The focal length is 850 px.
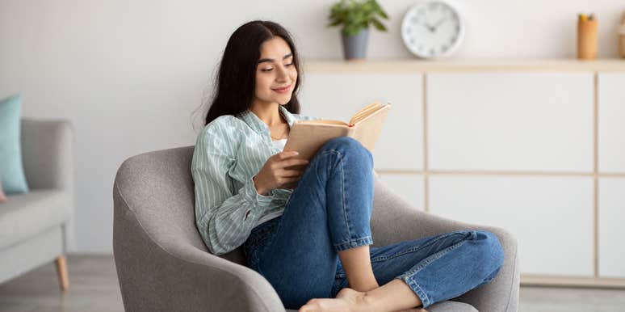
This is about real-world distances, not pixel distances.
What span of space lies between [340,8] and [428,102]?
65 cm

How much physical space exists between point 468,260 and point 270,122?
749 millimetres

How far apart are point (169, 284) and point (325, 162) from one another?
0.48 m

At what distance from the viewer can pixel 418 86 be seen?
3811 millimetres

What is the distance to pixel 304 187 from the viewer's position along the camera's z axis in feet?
6.92

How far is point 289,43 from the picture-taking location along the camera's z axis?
2.50 meters

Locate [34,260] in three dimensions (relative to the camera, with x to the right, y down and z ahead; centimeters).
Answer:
(-120, 45, 367)

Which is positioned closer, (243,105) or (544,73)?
(243,105)

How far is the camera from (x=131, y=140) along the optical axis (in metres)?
4.45

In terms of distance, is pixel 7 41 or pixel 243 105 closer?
pixel 243 105

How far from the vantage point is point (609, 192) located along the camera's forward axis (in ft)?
12.1

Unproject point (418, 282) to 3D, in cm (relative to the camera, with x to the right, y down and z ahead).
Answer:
(26, 31, 211)

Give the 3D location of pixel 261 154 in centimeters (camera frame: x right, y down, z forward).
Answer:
(-14, 0, 240)

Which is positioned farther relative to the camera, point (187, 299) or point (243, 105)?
point (243, 105)

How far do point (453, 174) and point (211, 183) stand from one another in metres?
1.76

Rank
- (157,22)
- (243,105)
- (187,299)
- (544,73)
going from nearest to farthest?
(187,299), (243,105), (544,73), (157,22)

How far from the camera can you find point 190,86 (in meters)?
4.36

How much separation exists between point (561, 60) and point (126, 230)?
8.11ft

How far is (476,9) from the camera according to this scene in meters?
4.06

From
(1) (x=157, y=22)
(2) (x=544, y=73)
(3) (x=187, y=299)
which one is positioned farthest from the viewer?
(1) (x=157, y=22)

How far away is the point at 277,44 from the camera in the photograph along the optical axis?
2.46 m

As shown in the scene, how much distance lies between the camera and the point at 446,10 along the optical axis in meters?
4.05

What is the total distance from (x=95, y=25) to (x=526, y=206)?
7.72ft
